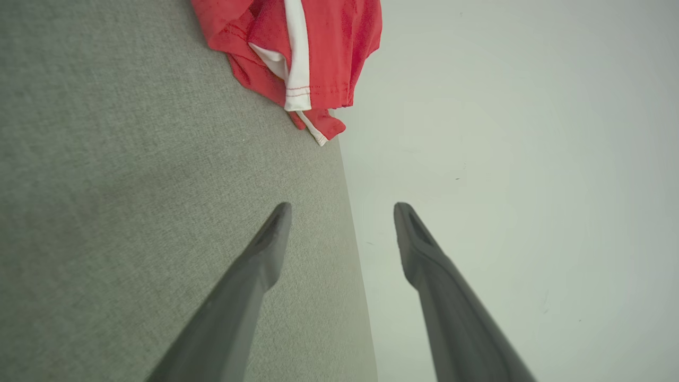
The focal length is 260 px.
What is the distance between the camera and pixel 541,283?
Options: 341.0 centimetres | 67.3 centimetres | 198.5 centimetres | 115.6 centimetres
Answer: 67.3 centimetres
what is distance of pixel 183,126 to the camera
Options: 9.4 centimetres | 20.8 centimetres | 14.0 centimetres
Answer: 14.0 centimetres
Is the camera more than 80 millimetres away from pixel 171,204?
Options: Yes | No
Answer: Yes
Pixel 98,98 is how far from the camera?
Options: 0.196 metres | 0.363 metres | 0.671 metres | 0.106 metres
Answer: 0.106 metres
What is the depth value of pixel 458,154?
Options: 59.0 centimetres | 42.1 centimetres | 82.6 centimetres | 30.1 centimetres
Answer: 59.0 centimetres
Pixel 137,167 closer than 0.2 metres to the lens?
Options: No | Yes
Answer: Yes
